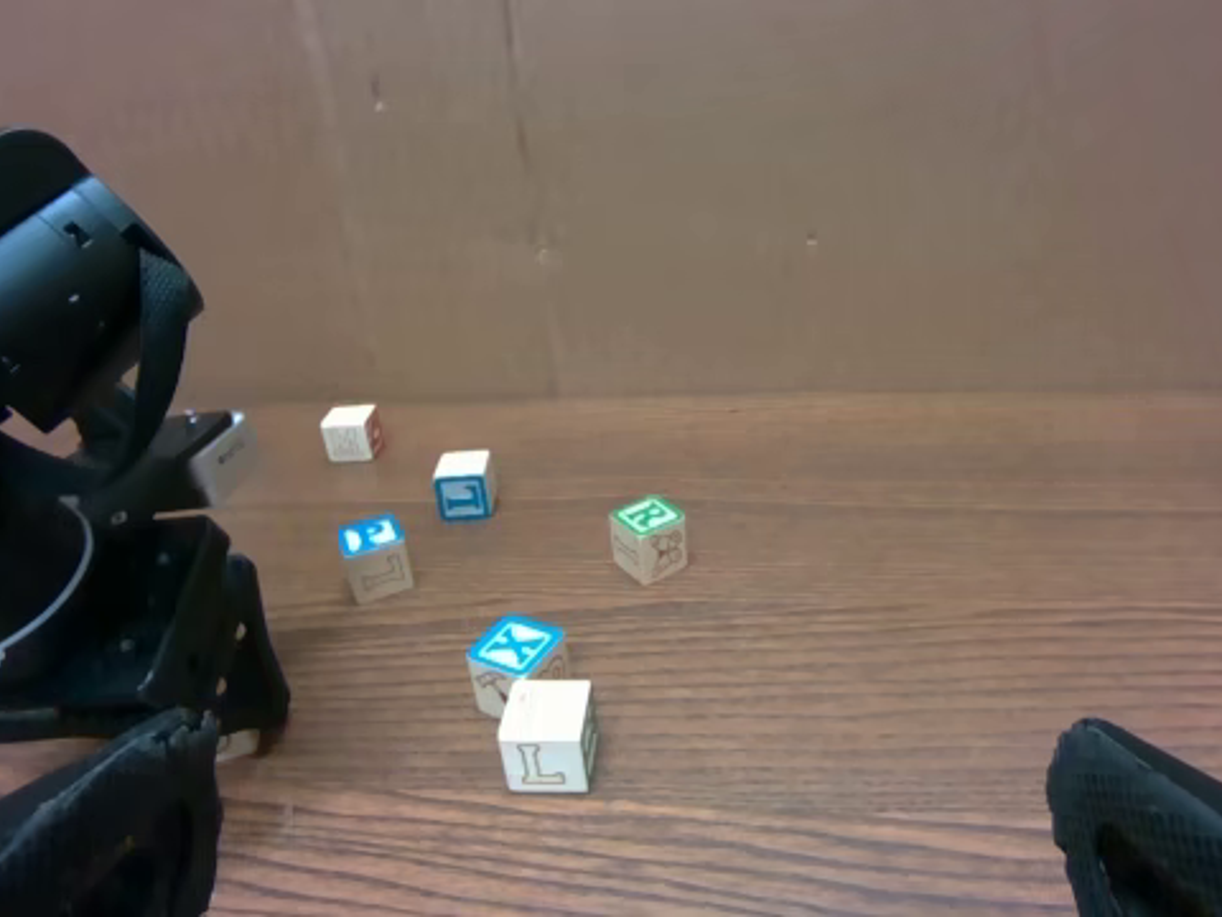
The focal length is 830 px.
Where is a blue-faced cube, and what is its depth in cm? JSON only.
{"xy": [520, 650], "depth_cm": 33.4}
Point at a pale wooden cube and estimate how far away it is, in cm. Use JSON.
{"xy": [548, 724], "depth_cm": 29.9}
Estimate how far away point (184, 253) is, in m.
0.64
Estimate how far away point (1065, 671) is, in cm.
34.5
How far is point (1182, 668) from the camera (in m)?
0.34
